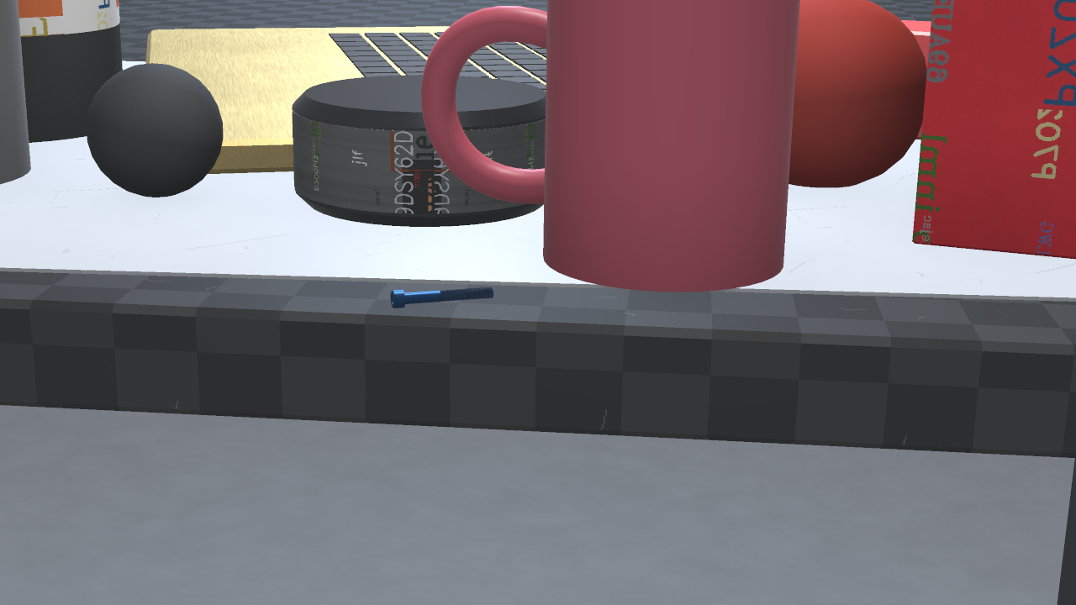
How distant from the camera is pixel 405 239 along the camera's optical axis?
1.486ft

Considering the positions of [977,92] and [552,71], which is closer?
[552,71]

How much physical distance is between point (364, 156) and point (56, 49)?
0.187m

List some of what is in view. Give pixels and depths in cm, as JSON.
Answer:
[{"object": "can", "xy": [395, 157], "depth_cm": 45.9}, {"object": "mug", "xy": [643, 135], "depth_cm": 39.4}]

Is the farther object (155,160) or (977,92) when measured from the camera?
(155,160)

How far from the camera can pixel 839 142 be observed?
499 mm

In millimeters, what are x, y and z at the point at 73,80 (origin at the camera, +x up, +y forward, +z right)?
(85, 593, -178)

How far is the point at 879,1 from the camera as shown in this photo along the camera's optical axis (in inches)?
47.40

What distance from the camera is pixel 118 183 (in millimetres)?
491

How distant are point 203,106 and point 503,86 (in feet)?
0.318

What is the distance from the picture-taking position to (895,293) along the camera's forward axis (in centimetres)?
40.7

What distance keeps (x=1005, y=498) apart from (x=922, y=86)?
1617 mm

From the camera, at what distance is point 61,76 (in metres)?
0.589

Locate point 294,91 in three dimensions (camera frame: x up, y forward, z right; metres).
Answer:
(0.088, 0.642, -0.101)

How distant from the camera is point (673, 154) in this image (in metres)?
0.394

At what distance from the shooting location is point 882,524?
6.339 feet

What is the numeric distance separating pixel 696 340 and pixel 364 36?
492mm
